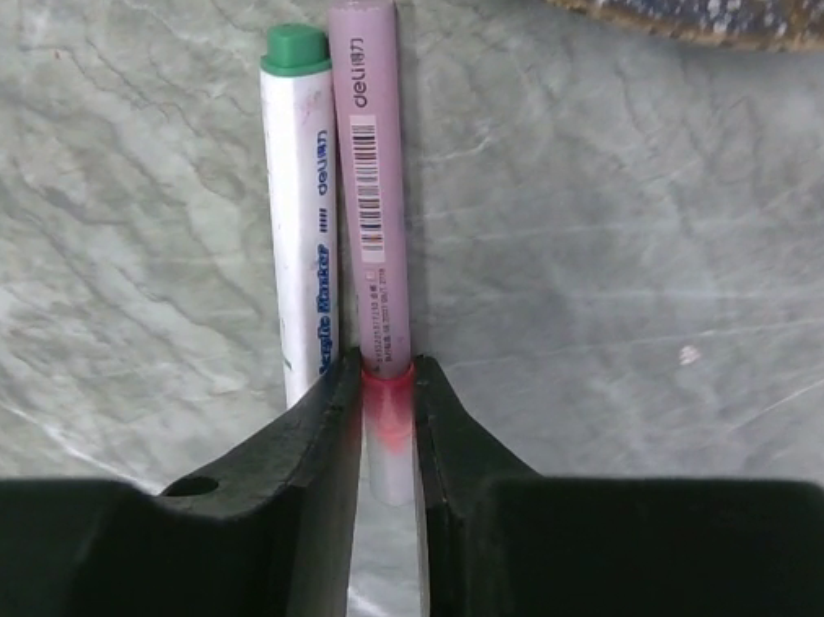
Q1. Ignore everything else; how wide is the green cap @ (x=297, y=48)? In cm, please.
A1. 1.0 cm

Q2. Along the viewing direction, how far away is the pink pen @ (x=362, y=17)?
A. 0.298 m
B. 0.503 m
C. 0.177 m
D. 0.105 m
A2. D.

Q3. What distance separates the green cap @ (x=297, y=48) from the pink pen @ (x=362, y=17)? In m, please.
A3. 0.012 m

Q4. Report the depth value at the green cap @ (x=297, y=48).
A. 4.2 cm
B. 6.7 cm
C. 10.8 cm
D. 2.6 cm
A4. C.

